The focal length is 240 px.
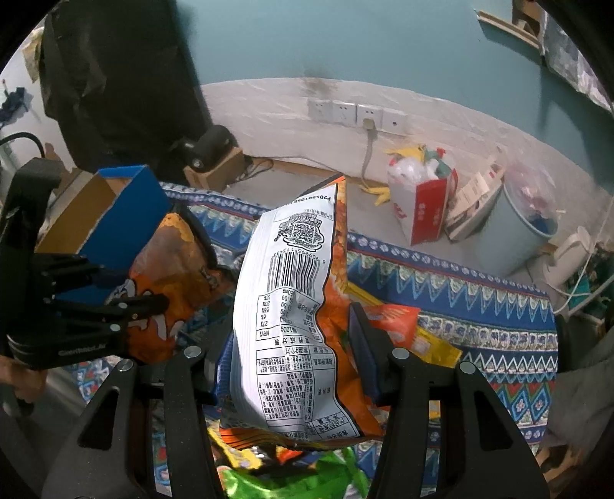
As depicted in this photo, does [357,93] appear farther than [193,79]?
No

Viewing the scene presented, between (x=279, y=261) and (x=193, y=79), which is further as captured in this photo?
(x=193, y=79)

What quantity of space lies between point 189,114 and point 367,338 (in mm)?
1077

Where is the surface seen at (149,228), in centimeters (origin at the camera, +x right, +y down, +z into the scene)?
(-24.1, -3.3, 33.3)

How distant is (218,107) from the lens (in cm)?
86.7

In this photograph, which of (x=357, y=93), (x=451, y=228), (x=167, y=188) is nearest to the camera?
(x=167, y=188)

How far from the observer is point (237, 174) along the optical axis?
1017 mm

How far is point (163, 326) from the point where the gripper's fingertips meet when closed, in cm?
12.2

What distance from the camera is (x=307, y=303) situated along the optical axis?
0.304 feet

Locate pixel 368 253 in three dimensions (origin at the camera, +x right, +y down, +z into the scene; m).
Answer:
(0.088, 0.007, 0.283)

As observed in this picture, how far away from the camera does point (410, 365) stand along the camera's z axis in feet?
0.214

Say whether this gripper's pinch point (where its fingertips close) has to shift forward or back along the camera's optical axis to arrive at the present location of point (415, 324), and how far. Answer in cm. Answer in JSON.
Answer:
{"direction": "forward", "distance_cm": 5.1}

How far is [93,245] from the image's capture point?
230mm

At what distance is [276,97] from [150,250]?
0.794m

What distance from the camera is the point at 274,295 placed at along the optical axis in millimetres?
90

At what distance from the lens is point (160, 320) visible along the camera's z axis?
16.5 centimetres

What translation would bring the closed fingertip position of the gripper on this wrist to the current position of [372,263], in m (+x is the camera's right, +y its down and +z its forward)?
(0.090, -0.018, 0.149)

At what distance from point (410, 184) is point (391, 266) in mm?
373

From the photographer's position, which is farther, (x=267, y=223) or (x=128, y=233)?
(x=128, y=233)

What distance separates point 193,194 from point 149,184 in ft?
0.306

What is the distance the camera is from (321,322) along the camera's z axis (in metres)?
0.092

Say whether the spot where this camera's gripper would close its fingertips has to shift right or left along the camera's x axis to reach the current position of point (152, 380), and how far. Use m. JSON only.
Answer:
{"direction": "left", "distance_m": 0.051}

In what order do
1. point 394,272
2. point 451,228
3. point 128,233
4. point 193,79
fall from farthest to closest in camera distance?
1. point 193,79
2. point 451,228
3. point 128,233
4. point 394,272

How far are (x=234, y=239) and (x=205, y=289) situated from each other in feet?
0.450

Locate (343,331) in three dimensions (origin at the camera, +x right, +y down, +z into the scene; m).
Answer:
(0.020, 0.036, 0.097)

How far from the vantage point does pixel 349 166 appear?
86.1 centimetres

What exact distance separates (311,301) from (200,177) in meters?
0.959
